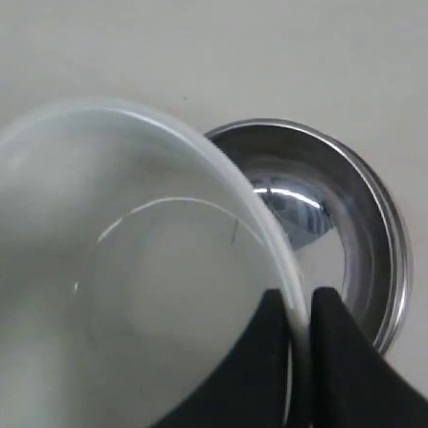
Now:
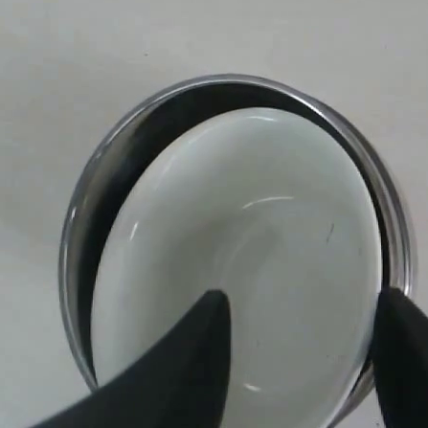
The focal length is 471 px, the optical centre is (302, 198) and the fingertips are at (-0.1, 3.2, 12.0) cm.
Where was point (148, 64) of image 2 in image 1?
[188, 106]
